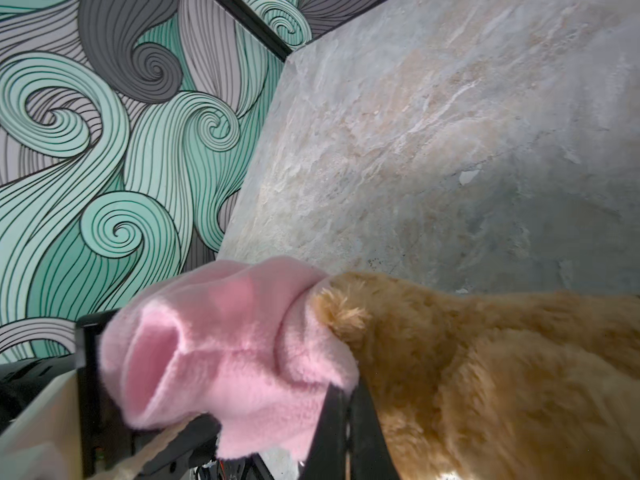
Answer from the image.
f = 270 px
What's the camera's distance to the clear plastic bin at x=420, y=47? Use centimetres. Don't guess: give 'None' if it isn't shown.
None
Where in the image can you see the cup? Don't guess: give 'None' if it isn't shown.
None
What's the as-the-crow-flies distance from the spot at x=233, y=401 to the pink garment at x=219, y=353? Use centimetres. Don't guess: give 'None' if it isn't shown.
About 1.9 cm.
